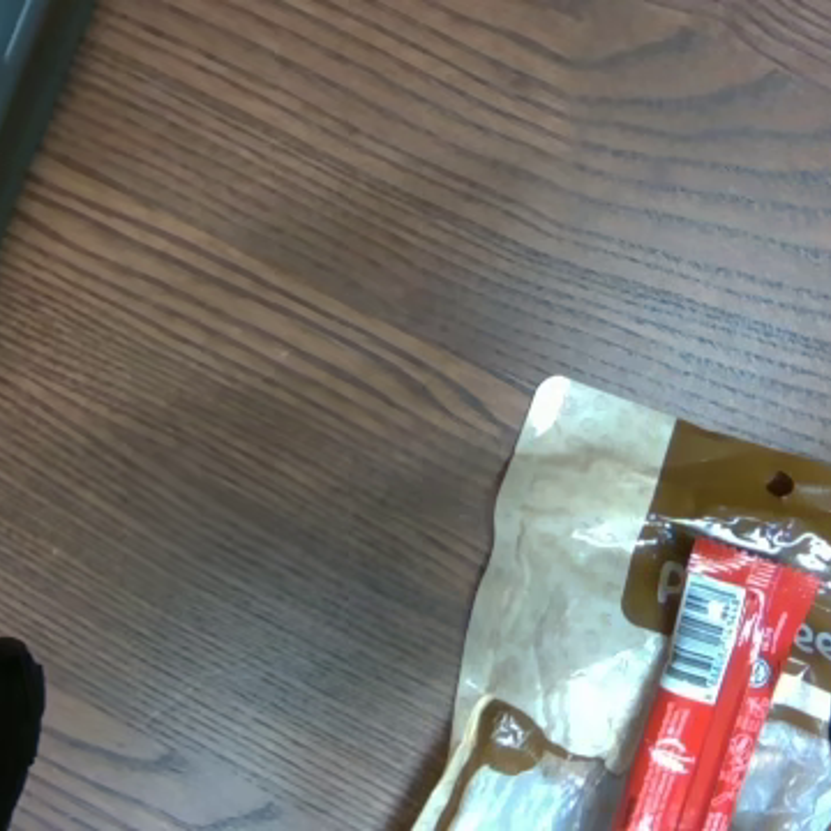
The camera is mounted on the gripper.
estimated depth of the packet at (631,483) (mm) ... 233
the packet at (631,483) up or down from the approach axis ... down
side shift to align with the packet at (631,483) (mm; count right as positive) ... 65
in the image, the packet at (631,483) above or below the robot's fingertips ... above
